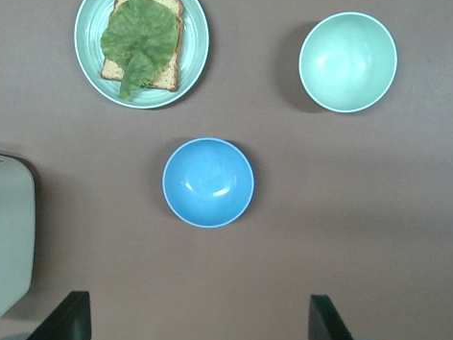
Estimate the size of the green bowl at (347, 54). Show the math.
Physical size: about 13.5 cm
Opposite edges: (347, 12), (347, 111)
Size in the image = 111 - 12 = 99 px
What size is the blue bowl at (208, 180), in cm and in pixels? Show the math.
Physical size: about 13.9 cm
Opposite edges: (162, 182), (253, 182)
Size in the image = 253 - 162 = 91 px
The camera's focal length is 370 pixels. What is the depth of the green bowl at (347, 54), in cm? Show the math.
Depth = focal length * physical size / size in the image = 370 * 13.5 / 99 = 50.5 cm
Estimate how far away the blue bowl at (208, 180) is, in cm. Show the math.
Depth = focal length * physical size / size in the image = 370 * 13.9 / 91 = 56.5 cm
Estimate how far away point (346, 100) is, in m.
0.549
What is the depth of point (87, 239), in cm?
62.8
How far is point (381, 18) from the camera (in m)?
0.552
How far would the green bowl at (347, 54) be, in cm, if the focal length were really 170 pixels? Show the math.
Depth = focal length * physical size / size in the image = 170 * 13.5 / 99 = 23.2 cm
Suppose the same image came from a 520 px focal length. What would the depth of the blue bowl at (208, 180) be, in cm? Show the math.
Depth = focal length * physical size / size in the image = 520 * 13.9 / 91 = 79.4 cm
